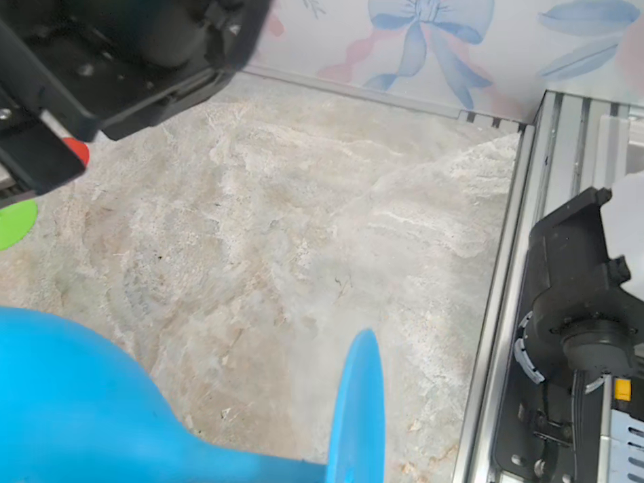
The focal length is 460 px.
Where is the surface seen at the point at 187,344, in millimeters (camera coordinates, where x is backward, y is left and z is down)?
(-407, 121, 87)

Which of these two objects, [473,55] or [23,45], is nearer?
[23,45]

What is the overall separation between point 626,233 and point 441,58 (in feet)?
1.26

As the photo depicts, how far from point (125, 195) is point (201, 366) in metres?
0.22

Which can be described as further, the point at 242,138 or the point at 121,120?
the point at 242,138

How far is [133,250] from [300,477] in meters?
0.41

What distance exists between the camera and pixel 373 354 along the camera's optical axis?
12.7cm

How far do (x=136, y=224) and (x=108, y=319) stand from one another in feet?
0.34

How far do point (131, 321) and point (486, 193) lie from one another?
369 millimetres

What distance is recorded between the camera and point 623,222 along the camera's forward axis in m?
0.24

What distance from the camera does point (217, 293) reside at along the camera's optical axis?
0.43 meters

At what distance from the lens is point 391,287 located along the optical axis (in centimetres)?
42.2

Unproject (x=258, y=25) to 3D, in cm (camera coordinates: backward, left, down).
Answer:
(-15.0, 2.1, -6.5)

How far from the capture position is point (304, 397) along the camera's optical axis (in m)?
0.38

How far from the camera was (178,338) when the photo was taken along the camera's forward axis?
0.41m

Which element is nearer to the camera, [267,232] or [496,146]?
[267,232]

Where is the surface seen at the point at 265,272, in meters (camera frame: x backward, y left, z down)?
(-0.442, 0.055, 0.029)

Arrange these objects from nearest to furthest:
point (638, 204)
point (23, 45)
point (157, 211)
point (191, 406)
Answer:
point (23, 45)
point (638, 204)
point (191, 406)
point (157, 211)

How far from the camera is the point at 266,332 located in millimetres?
408

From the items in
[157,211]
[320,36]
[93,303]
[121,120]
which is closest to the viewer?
[121,120]

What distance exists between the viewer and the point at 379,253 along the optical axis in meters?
0.44

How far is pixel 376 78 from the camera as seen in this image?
62.5cm

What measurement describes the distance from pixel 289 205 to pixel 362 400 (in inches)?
15.06
